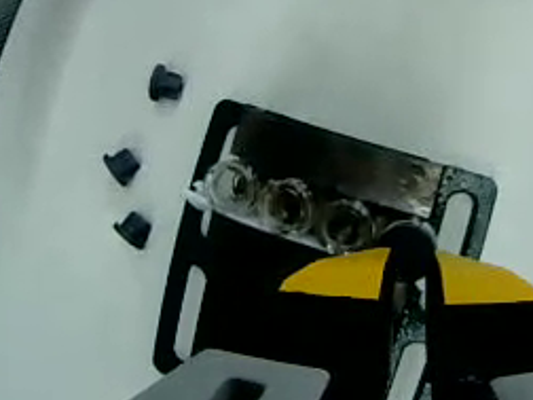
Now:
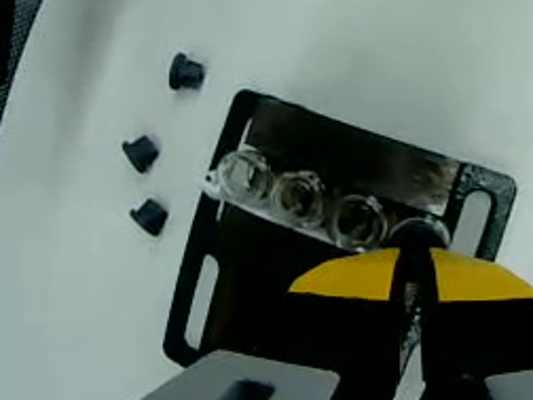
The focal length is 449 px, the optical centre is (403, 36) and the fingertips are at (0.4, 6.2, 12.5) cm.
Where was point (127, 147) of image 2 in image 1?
[109, 160]
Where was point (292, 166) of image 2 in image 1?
[278, 174]
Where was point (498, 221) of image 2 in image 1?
[480, 221]
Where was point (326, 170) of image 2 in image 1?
[312, 177]
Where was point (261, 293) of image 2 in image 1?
[254, 298]
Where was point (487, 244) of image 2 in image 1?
[471, 244]
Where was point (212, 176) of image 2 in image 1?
[198, 187]
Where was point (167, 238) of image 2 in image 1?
[152, 251]
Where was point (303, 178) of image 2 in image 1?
[290, 186]
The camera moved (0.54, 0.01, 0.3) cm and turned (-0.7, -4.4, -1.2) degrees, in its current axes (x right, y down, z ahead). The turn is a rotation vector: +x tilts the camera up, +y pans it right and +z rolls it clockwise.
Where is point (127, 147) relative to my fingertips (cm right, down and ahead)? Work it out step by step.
Match in image 1: (109, 160)
Lens distortion: too large to triangulate
Depth ~ 18.8 cm
Right of the camera ~ -13.7 cm
Down from the camera ~ 5.5 cm
From the fingertips = (right, down, depth) - fingertips = (-13.7, 5.5, 18.8) - (0.4, 6.2, 12.5) = (-14.1, -0.7, 6.3) cm
Is that point where the fingertips would close? no
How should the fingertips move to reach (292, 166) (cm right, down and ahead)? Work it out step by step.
Match in image 1: (278, 174)
Lens distortion: too large to triangulate
Depth ~ 15.0 cm
Right of the camera ~ -3.9 cm
Down from the camera ~ 4.6 cm
From the fingertips = (right, down, depth) - fingertips = (-3.9, 4.6, 15.0) - (0.4, 6.2, 12.5) = (-4.3, -1.6, 2.5) cm
Is that point where the fingertips would close? no
